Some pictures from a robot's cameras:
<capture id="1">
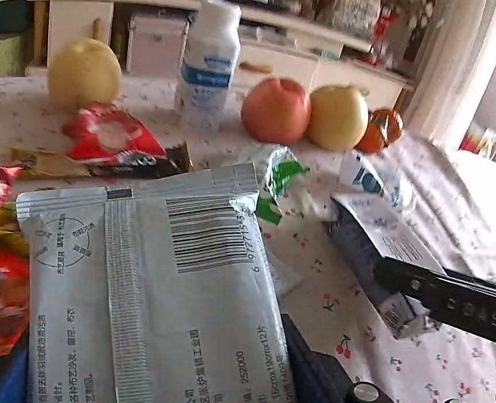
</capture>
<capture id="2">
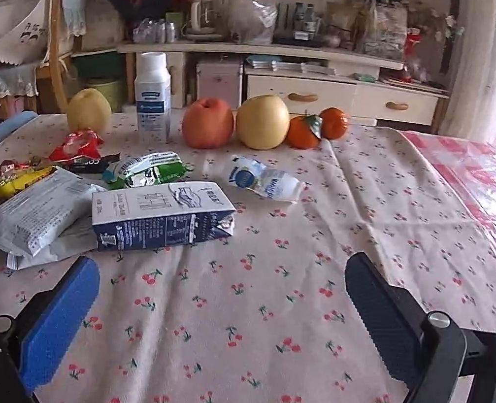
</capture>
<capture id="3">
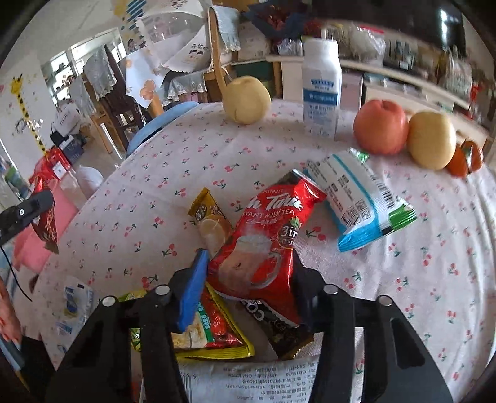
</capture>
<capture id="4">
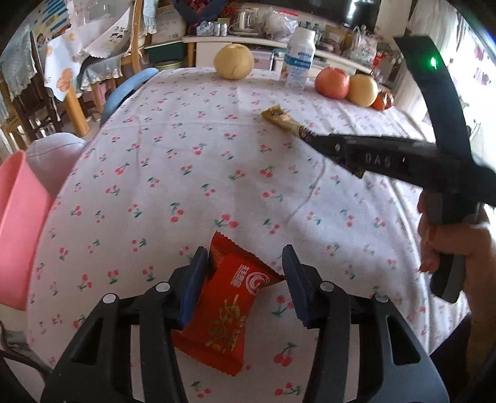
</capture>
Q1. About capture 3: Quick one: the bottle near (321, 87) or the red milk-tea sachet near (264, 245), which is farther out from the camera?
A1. the bottle

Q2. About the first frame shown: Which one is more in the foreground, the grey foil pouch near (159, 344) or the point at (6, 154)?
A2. the grey foil pouch near (159, 344)

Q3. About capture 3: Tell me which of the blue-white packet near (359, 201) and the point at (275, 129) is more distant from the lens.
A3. the point at (275, 129)

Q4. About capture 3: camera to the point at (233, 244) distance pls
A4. 4.7 inches

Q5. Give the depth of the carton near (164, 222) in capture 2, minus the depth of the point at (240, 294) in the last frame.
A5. 6.4 inches

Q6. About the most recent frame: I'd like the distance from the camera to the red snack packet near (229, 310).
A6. 3.4 inches

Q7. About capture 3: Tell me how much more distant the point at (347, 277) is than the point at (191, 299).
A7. 1.7 inches

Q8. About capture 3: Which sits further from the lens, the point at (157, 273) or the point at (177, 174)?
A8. the point at (177, 174)

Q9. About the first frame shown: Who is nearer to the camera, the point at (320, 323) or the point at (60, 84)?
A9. the point at (320, 323)

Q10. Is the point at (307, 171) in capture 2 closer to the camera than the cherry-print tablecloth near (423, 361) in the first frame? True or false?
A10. false

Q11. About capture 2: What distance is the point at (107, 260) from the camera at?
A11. 10.1 inches

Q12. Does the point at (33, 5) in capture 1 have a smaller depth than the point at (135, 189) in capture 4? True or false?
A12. false

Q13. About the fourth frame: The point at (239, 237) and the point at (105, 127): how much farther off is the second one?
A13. 2.8 inches

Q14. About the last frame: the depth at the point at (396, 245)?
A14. 5.7 inches

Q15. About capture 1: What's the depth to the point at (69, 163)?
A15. 10.1 inches

